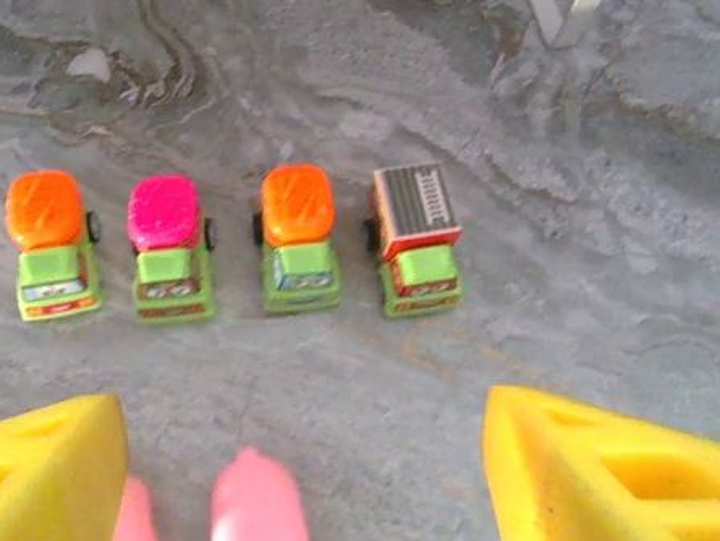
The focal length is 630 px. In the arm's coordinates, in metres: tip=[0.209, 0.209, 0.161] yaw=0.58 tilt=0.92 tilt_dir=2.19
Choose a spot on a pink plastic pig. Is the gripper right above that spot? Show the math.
Pink plastic pig: pixel (258, 533)
Going straight down, the gripper lands at: (326, 472)
Offset right in the picture ≈ -0.021 m
Offset up in the picture ≈ -0.018 m
Picture right, in the arm's axes = (cos(yaw), sin(yaw)) = (cos(0.58), sin(0.58)) = (0.836, 0.548)
Picture up, in the arm's axes = (-sin(yaw), cos(yaw)) = (-0.548, 0.836)
Move = offset right · picture right + offset up · picture up = -0.021 · (0.836, 0.548) + (-0.018) · (-0.548, 0.836) = (-0.008, -0.027) m
Goal = tip + move = (0.209, 0.209) + (-0.008, -0.027) = (0.201, 0.182) m
Distance to move = √((-0.008)² + (-0.027)²) = 0.028 m
Lined up (within 0.02 m)? 0.028 ≥ 0.02, so no
